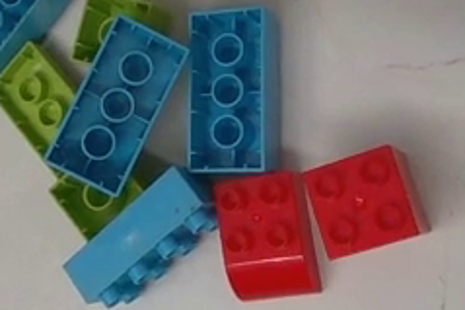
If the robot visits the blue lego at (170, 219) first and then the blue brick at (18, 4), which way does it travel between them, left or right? left
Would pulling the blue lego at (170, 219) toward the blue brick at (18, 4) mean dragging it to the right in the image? no
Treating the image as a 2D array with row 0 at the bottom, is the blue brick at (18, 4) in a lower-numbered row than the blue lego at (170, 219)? no
